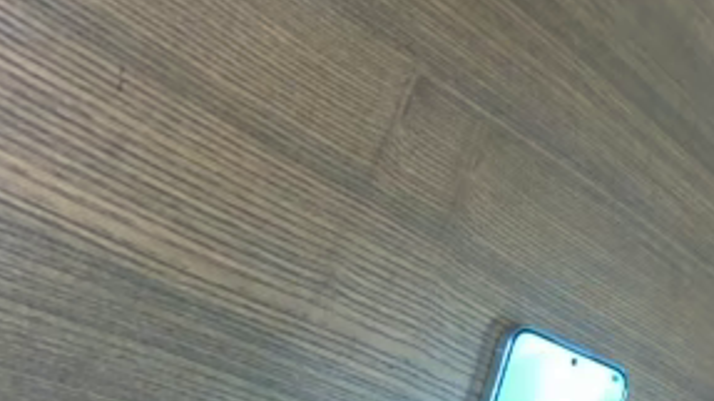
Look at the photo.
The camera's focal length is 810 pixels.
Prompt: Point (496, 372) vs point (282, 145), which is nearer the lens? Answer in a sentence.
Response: Comparing point (496, 372) and point (282, 145), the smaller distance from the camera belongs to point (282, 145).

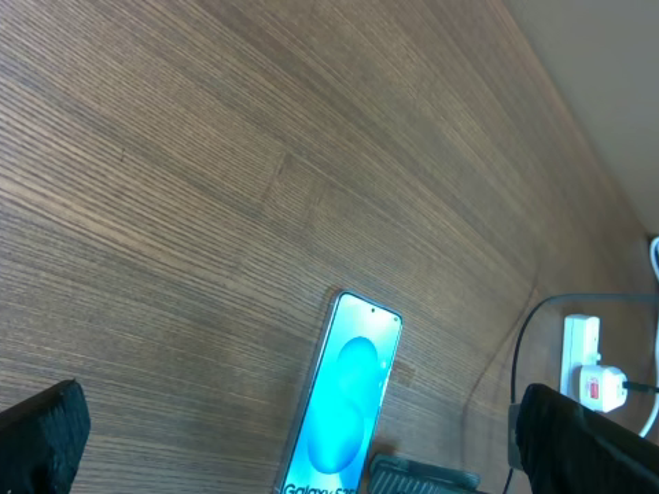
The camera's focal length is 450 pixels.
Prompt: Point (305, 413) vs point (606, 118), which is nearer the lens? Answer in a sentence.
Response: Comparing point (305, 413) and point (606, 118), the smaller distance from the camera belongs to point (305, 413).

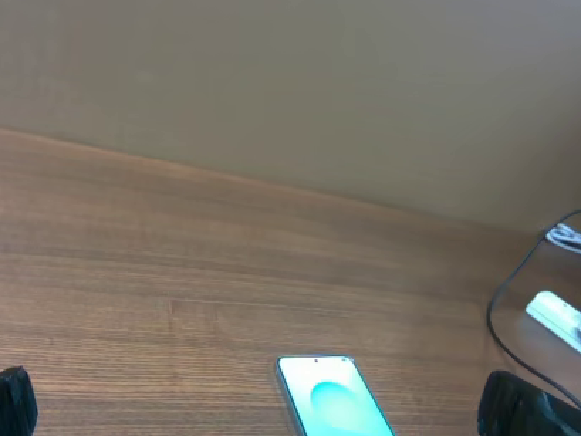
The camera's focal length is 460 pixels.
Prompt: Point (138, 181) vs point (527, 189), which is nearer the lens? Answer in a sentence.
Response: Comparing point (138, 181) and point (527, 189), the smaller distance from the camera belongs to point (138, 181).

